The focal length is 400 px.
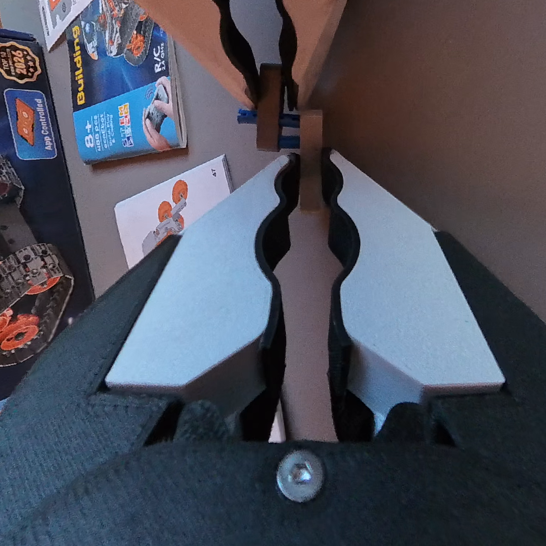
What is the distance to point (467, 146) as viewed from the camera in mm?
110

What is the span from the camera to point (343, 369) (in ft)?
0.26

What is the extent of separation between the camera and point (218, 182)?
195 millimetres

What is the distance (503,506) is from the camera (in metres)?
0.05

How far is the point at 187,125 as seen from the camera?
0.669 feet

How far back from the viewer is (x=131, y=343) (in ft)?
0.25

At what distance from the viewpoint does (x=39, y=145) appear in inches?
12.20

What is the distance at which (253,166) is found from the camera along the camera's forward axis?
0.18 meters

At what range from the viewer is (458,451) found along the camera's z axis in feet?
0.18
